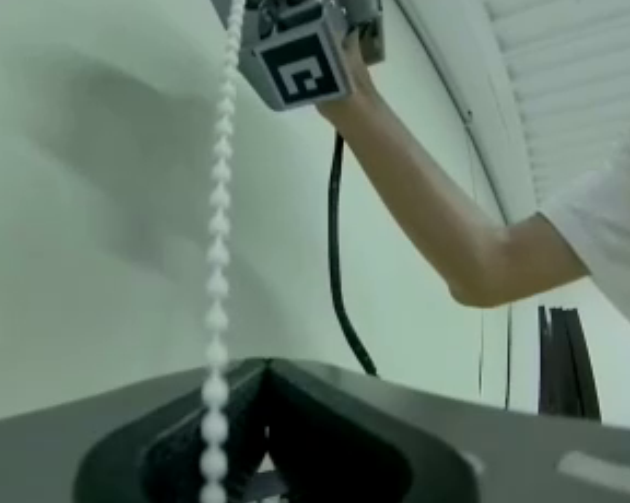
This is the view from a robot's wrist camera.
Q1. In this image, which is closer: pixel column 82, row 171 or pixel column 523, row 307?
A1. pixel column 82, row 171

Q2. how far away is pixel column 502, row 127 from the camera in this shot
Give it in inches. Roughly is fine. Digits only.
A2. 65

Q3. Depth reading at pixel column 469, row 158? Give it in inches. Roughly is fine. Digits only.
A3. 62

